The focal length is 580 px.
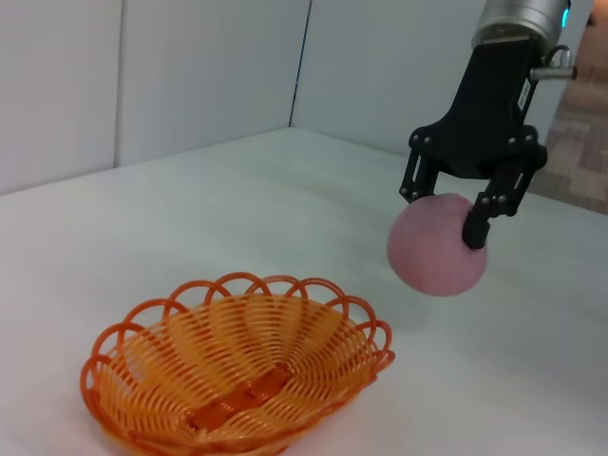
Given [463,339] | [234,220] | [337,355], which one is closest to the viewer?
[337,355]

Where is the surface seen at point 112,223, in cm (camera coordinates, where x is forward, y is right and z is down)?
(46.7, -14.8, -0.6)

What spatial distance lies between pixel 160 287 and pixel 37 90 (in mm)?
207

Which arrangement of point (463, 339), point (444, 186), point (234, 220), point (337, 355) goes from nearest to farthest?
1. point (337, 355)
2. point (463, 339)
3. point (234, 220)
4. point (444, 186)

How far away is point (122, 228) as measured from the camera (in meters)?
0.462

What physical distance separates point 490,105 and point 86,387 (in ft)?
0.850

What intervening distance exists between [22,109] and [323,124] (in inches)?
17.35

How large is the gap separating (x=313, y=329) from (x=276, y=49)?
49.5 centimetres

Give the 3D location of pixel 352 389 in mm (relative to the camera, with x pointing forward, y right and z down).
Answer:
(264, 25, 72)

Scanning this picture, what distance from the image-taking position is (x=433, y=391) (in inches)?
13.17

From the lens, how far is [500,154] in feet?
1.053

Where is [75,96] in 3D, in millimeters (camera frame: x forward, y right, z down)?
(503, -191, -116)

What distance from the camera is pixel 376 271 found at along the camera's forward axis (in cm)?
46.3

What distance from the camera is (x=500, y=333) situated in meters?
0.406

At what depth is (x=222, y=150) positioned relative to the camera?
69.0cm

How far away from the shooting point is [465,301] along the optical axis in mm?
441

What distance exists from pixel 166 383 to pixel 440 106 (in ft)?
1.882

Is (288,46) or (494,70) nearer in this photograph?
(494,70)

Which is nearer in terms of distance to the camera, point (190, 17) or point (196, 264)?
point (196, 264)

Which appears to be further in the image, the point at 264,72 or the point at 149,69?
the point at 264,72

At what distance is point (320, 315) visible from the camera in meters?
0.340

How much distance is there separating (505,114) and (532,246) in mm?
279

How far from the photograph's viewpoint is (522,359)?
381 millimetres
